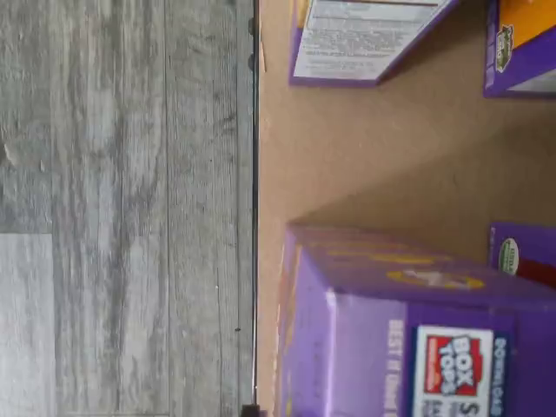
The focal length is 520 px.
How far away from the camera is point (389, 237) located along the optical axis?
8.59 inches

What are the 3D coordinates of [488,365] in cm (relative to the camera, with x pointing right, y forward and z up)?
(3.4, 8.8, -2.4)

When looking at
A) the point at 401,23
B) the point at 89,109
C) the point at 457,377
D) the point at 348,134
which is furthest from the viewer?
the point at 89,109

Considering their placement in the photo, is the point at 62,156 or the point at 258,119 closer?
the point at 258,119

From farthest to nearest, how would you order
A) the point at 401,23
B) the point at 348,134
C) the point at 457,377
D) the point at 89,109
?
the point at 89,109 > the point at 348,134 > the point at 401,23 > the point at 457,377

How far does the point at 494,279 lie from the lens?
112mm

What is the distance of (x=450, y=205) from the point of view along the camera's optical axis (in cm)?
28.7

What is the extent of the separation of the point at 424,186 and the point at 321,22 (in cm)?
13.6

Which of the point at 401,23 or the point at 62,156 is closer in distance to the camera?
the point at 401,23

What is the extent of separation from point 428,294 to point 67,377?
0.331 m

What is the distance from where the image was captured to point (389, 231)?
288 mm

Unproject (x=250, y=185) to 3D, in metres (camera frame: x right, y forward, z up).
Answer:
(-0.024, 0.355, 0.022)

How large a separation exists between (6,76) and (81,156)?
71 millimetres

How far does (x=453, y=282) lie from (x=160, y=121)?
283mm

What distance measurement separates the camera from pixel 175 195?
354 mm

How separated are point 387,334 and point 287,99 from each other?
0.214 meters

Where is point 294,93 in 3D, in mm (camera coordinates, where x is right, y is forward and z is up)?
(5, 284, 68)

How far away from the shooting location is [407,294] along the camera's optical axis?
8.9cm

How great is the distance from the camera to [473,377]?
0.088 metres

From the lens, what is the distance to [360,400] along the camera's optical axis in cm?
8.8

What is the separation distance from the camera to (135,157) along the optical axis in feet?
1.152

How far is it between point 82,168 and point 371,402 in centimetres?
30.8

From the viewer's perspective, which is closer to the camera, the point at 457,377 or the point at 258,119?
the point at 457,377
